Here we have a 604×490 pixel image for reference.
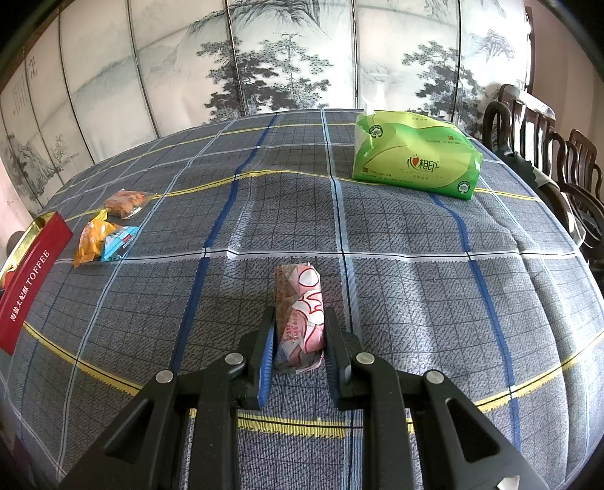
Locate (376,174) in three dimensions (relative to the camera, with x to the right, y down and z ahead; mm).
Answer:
(75, -80, 210)

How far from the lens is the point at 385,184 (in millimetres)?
219

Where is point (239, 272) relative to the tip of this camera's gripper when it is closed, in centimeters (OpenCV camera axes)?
(-4.3, -2.5, 2.7)

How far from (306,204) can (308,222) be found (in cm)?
2.1

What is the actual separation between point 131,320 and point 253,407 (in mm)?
132

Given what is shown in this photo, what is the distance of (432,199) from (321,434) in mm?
216

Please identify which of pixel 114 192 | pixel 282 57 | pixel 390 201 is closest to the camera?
pixel 390 201

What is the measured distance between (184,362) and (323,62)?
1.059 m

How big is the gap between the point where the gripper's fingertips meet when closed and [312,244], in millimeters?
59

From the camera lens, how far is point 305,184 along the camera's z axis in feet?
0.678

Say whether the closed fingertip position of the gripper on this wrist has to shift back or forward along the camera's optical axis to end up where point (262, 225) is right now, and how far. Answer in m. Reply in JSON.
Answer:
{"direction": "forward", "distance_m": 0.059}

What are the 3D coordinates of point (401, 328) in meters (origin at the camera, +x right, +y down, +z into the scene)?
(0.058, 0.042, 0.121)

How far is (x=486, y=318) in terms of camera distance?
114 mm

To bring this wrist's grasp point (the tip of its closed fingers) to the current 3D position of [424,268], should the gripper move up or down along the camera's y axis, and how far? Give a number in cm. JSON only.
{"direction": "up", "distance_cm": 2.7}

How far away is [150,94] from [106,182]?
0.779 m

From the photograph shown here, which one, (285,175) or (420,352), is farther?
(285,175)

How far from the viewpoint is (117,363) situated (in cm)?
11.1

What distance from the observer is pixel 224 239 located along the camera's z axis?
0.180 m

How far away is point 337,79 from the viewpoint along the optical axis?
30.32 inches

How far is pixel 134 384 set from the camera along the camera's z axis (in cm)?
10.2

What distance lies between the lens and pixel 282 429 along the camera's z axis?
0.090 metres

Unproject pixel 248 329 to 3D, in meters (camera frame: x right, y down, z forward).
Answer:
(-0.030, 0.042, 0.128)

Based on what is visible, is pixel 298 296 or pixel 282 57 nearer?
pixel 298 296

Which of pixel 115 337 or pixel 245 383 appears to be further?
pixel 115 337

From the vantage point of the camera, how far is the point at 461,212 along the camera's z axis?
0.181m

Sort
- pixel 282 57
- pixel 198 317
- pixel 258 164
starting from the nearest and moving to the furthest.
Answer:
pixel 198 317, pixel 258 164, pixel 282 57

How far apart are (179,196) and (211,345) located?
0.196 m
